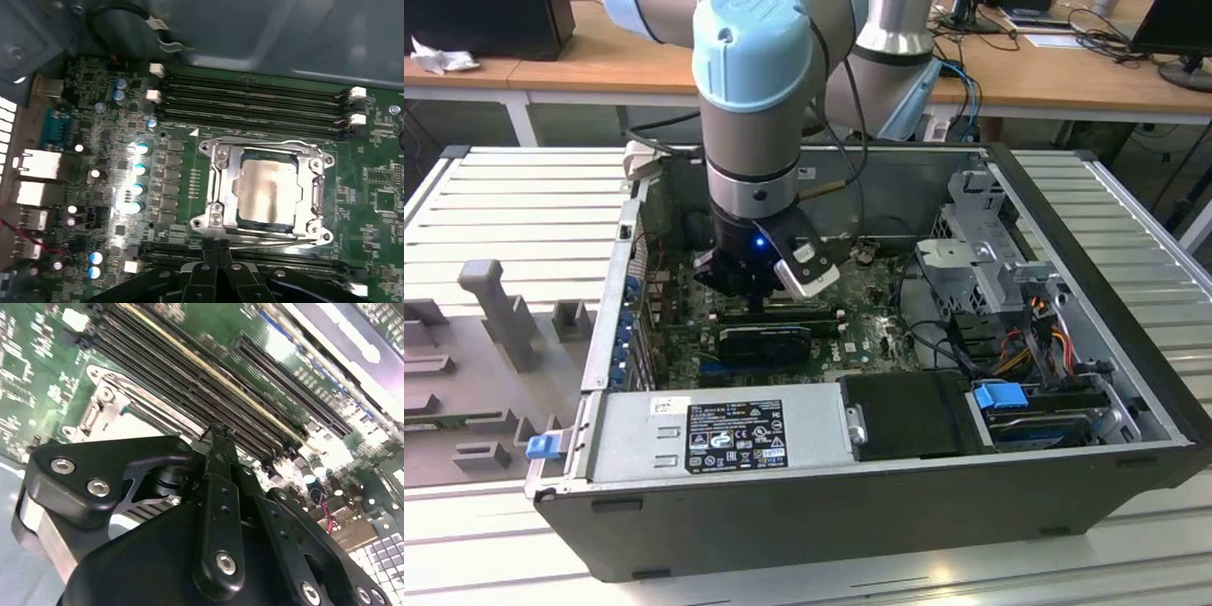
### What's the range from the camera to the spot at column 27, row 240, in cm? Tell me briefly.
15.8 centimeters or so.

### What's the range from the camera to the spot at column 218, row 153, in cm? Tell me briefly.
18.2 centimeters or so.

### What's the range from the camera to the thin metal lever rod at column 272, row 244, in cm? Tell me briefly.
17.6 centimeters or so.

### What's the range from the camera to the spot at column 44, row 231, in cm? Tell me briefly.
16.0 centimeters or so.

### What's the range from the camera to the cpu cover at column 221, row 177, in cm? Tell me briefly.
17.9 centimeters or so.

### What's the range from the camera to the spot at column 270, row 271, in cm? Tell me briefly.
11.1 centimeters or so.

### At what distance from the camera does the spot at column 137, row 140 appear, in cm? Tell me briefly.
18.5 centimeters, roughly.

